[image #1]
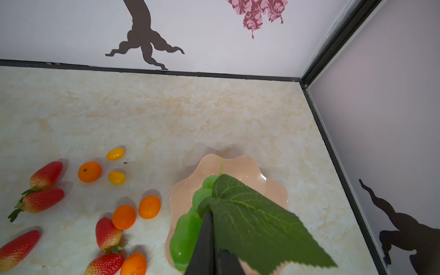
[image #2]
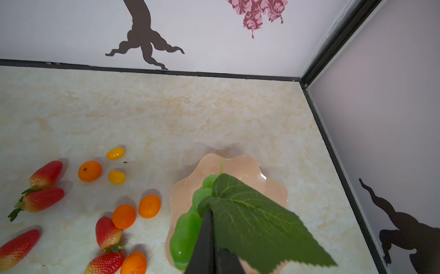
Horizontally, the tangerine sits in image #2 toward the left.
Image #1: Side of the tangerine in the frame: left.
